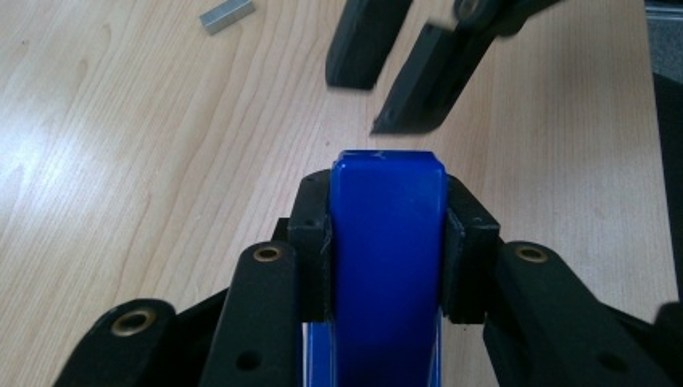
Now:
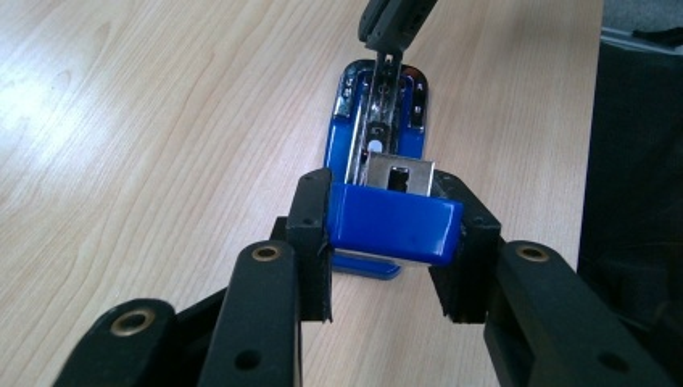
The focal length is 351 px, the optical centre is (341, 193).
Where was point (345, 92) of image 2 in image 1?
hidden
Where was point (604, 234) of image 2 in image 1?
out of view
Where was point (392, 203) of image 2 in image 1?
moved
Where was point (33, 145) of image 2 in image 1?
out of view
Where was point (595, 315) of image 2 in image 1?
on the gripper
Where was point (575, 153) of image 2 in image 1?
[657, 288]
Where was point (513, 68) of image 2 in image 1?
[543, 159]
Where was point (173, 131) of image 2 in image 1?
hidden
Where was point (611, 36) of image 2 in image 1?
out of view
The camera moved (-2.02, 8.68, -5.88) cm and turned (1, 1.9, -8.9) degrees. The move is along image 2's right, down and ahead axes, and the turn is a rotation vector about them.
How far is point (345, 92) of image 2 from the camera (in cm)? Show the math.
In image 1: hidden, so can't triangulate
Estimated depth ~ 21.4 cm
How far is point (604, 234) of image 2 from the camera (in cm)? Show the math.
In image 1: out of view, so can't triangulate
Estimated depth ~ 24.7 cm
